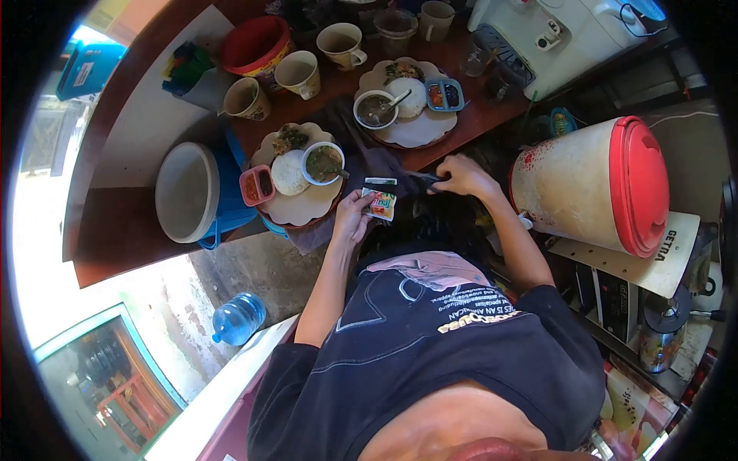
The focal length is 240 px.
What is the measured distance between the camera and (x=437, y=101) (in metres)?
0.464

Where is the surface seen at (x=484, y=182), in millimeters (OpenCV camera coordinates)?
(180, -88, 359)

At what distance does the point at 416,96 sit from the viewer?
0.444 m

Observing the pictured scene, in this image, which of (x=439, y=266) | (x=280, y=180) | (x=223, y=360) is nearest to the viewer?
(x=439, y=266)

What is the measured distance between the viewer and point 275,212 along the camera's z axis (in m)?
0.521

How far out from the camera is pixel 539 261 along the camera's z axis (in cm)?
33.3

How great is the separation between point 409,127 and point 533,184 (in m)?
0.305

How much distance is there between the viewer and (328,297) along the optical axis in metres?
0.403

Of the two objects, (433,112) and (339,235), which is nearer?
(339,235)

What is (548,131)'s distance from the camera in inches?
18.39

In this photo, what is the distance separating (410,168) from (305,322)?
38.1cm

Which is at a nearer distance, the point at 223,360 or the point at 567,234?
the point at 567,234

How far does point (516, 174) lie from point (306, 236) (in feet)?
1.757

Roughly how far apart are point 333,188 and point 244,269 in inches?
52.63

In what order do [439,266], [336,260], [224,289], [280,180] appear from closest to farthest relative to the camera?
[439,266] → [336,260] → [280,180] → [224,289]

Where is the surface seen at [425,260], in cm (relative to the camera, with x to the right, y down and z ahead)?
(8.3, 4.1, 38.9)

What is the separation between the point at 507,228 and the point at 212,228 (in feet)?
2.418

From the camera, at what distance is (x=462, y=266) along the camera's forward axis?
37.3 cm

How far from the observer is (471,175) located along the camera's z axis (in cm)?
36.8

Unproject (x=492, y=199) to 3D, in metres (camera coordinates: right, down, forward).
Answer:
(0.192, -0.059, 0.353)

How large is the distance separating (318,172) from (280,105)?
247 mm

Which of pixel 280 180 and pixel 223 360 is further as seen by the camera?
pixel 223 360

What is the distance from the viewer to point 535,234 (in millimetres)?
614
